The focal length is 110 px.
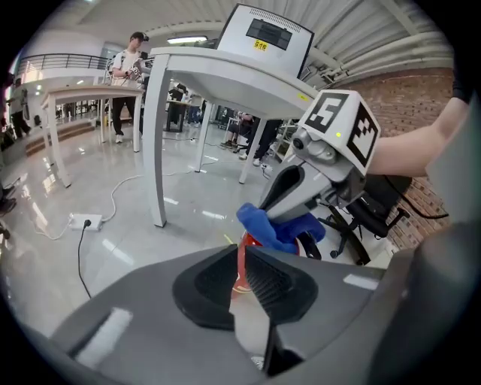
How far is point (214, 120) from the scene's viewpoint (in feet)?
13.599

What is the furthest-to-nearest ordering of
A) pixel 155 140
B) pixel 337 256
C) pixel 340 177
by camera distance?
pixel 337 256
pixel 155 140
pixel 340 177

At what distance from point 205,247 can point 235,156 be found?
1820 millimetres

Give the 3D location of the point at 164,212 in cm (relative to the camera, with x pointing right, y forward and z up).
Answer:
(-40.6, 55.2, -12.0)

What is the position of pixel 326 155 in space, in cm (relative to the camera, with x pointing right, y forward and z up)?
(9.9, 10.7, 4.0)

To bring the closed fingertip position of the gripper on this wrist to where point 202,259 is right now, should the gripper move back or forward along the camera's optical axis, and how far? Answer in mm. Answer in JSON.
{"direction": "back", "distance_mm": 38}

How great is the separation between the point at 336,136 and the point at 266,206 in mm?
127

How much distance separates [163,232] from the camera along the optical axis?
533mm

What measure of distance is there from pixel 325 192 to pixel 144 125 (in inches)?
19.65

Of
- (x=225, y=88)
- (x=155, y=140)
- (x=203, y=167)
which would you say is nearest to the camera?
(x=155, y=140)

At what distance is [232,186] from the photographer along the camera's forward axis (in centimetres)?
114.9

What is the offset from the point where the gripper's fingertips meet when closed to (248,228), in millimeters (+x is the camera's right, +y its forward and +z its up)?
(5, 42, 0)

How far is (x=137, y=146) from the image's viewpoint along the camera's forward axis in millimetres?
1119

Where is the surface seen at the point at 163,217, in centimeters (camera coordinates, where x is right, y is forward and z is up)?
(-41.4, 55.2, -15.0)

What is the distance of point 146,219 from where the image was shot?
0.547 m

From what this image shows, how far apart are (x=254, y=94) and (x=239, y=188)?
878 millimetres

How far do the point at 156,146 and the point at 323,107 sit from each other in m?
0.461

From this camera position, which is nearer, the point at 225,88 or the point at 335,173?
the point at 335,173

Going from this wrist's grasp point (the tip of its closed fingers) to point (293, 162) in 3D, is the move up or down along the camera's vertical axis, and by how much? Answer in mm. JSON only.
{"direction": "up", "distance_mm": 97}

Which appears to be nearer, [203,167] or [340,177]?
[340,177]

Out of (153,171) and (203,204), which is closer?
(153,171)

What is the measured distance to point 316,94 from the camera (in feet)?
0.786

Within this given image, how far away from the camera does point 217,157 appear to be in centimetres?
177.7

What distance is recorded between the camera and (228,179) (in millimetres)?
1261

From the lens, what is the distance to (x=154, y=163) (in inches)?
14.05

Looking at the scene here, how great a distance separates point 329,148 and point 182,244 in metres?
0.661

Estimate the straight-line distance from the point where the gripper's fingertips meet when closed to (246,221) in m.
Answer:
0.043
